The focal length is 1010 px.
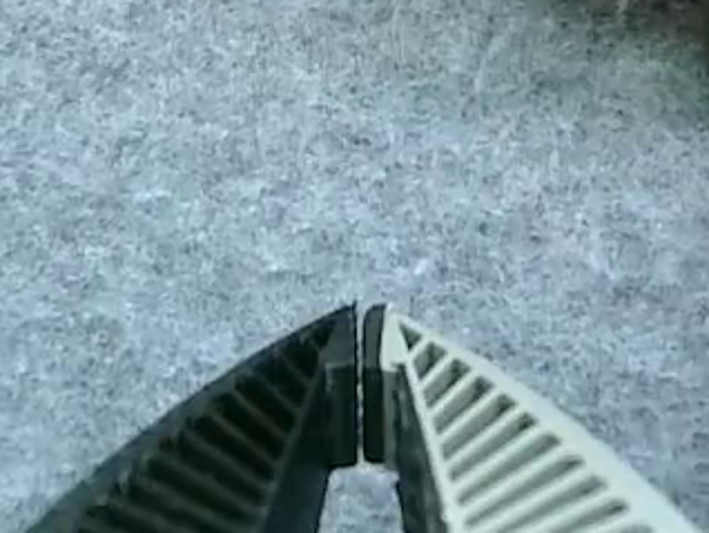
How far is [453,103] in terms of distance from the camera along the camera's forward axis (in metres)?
0.150

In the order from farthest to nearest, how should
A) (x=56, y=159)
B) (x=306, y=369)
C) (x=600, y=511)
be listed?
1. (x=56, y=159)
2. (x=306, y=369)
3. (x=600, y=511)

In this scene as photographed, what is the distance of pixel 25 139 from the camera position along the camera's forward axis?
0.492 feet

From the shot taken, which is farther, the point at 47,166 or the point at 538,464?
the point at 47,166

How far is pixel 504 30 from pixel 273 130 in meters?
0.039

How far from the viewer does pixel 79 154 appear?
0.150 m

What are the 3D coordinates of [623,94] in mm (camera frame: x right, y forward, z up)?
(41, 151, 26)

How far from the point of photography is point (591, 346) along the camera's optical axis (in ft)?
0.481

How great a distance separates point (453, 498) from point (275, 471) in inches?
0.73

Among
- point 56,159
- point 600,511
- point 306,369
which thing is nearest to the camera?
point 600,511

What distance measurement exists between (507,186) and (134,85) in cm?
5.8

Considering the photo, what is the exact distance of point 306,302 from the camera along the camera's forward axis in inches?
5.80

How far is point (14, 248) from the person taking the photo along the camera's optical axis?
14.8cm

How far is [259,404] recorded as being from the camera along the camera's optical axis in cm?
11.2

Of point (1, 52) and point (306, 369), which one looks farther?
point (1, 52)

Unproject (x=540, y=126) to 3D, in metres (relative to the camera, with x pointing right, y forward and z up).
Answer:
(0.028, 0.150, 0.021)

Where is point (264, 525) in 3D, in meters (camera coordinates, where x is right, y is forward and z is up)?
(-0.008, 0.096, -0.024)

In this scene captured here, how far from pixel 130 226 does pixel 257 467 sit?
2.22 inches

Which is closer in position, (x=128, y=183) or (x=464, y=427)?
(x=464, y=427)

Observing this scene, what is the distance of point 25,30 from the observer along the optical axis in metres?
0.152

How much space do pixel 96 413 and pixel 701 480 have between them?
0.085m

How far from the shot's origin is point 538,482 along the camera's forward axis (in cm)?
9.8
